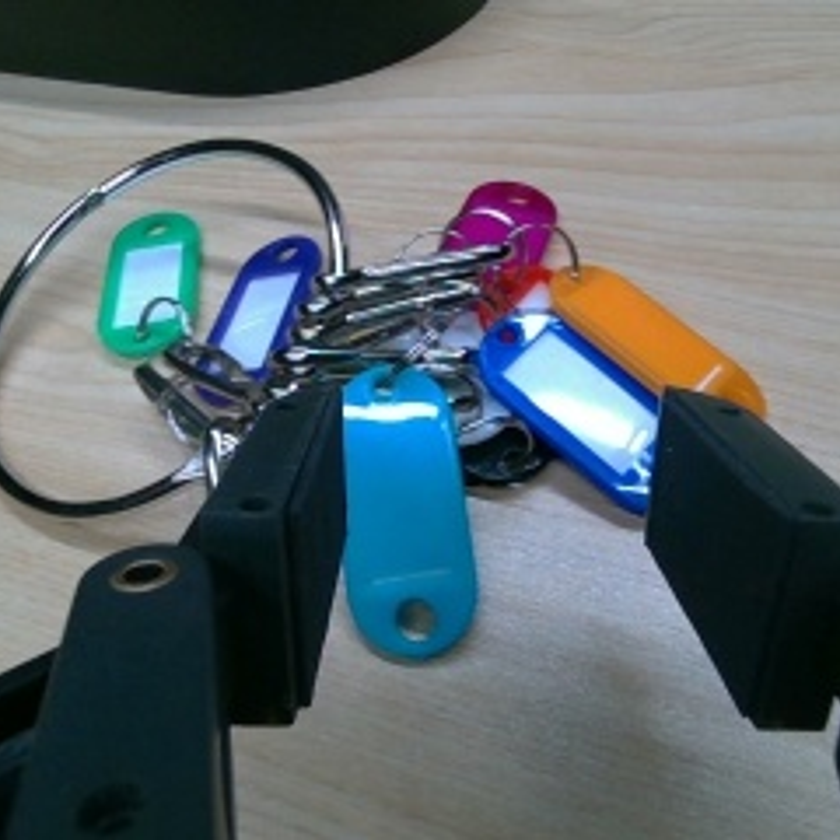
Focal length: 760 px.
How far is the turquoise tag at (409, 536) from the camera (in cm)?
12.6
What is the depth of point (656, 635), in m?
0.122
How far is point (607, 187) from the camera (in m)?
0.187
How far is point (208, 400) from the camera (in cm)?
14.2
